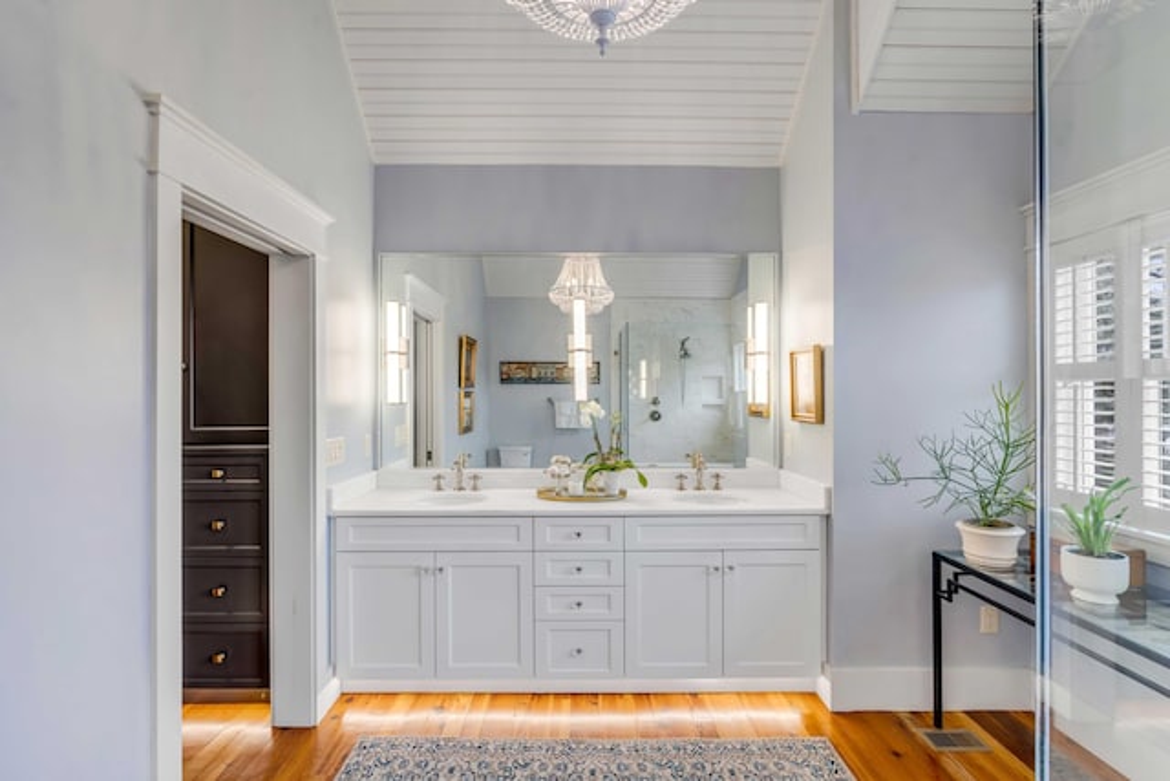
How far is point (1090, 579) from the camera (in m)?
1.233
